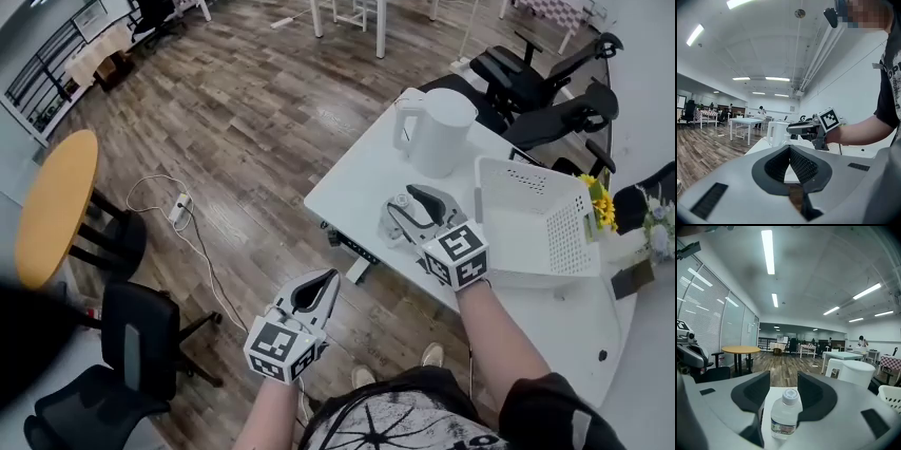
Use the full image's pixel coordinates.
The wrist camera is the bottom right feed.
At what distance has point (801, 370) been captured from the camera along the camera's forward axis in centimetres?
224.9

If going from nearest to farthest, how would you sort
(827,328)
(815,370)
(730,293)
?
1. (730,293)
2. (815,370)
3. (827,328)

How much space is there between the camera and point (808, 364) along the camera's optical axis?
9.522 feet

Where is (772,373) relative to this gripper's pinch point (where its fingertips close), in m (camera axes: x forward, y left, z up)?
(1.743, 0.472, -1.045)

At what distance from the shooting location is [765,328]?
17.102 feet

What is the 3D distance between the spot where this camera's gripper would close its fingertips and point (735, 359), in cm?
204.5

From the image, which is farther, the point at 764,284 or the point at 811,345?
the point at 811,345

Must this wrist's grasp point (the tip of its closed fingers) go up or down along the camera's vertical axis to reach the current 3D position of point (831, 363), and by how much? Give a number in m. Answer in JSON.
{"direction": "down", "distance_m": 0.052}

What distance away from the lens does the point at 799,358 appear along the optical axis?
3782mm

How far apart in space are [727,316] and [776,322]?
11.089ft

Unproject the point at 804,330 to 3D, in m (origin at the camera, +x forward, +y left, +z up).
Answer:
(5.448, -1.327, 0.632)

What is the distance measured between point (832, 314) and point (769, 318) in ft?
16.531

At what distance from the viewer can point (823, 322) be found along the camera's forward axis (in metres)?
4.978

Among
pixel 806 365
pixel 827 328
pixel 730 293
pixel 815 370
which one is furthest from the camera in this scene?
pixel 827 328

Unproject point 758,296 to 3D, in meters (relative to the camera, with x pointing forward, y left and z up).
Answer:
(3.361, 1.808, 2.511)

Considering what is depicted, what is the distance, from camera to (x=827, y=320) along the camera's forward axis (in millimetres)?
5013

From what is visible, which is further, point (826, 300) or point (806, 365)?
point (826, 300)

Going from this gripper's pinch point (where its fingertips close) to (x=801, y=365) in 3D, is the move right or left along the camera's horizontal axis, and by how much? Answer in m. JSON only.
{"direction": "right", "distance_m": 0.579}

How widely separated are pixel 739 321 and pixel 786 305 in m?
3.422

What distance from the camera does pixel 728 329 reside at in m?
1.564

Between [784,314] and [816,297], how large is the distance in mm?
2385

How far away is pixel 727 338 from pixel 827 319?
247.23 inches

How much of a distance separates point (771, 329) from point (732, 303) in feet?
12.356

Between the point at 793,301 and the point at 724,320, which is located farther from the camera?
the point at 793,301

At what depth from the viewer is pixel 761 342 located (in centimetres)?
502.3

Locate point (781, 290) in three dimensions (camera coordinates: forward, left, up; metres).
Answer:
(3.164, 0.372, 2.568)

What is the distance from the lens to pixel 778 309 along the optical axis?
460.9 centimetres
